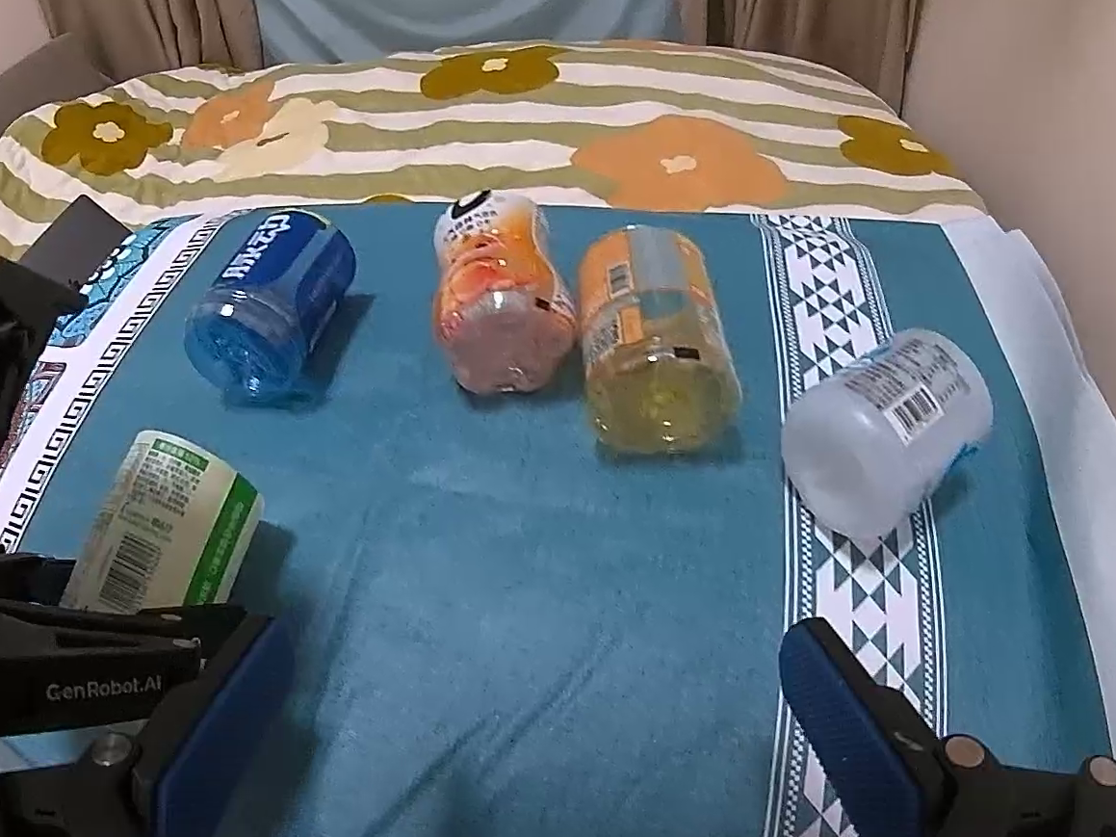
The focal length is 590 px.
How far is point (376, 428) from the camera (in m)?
0.262
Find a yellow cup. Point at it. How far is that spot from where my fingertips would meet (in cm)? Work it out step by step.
Where the fingertips would meet: pixel (535, 620), depth ≈ 12.9 cm
Yellow cup: pixel (655, 339), depth ≈ 20.0 cm
Forward = object depth - fingertip depth = 20.0 - 12.9 = 7.1 cm
Right of the fingertips ≈ 4.2 cm
Down from the fingertips ≈ -7.7 cm
Distance = √(forward² + right² + down²) = √(7.1² + 4.2² + (-7.7)²) = 11.3 cm
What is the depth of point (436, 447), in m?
0.253
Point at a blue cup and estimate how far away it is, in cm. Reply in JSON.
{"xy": [269, 314], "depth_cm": 24.1}
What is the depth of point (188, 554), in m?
0.177
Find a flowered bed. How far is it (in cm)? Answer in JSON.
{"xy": [491, 117], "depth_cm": 81.5}
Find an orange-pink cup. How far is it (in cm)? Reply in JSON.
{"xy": [500, 305], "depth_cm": 22.2}
